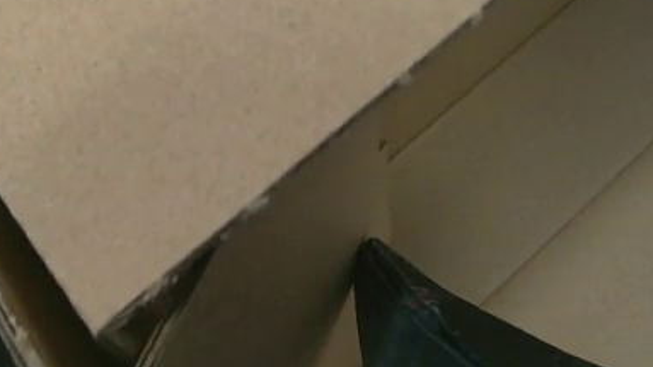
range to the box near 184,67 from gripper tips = 0.074m.
